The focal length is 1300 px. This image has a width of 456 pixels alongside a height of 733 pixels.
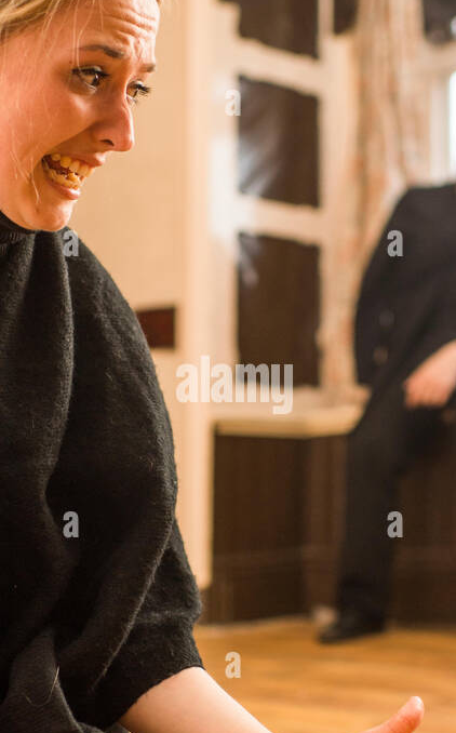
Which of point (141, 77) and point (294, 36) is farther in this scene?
point (294, 36)

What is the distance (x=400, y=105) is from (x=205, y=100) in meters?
0.87

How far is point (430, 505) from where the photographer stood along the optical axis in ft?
13.3

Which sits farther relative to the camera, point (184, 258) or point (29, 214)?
point (184, 258)

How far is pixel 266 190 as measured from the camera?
452 centimetres

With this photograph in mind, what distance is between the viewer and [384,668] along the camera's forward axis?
120 inches

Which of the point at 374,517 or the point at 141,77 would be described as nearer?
the point at 141,77

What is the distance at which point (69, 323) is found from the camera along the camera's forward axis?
1.07 m

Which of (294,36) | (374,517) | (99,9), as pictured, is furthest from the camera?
(294,36)

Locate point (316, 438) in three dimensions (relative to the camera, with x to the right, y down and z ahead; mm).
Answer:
(295, 242, 4355)

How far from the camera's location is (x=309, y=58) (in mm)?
4752

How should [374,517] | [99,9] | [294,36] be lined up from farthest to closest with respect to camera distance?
[294,36], [374,517], [99,9]

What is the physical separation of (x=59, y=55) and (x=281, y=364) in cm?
357

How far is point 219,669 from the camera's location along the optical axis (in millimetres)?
3068

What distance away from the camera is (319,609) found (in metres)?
4.34

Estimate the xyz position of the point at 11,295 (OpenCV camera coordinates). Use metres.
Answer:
(-0.17, -0.06, 1.04)

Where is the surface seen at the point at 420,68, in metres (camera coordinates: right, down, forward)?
(0.72, -1.11, 4.94)

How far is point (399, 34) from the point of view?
4743mm

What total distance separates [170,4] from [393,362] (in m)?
2.82

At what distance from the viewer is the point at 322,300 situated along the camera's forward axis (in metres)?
4.73

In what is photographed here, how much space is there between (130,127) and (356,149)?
12.7 feet

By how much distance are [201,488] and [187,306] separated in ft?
1.89

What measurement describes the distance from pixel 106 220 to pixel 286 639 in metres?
1.55
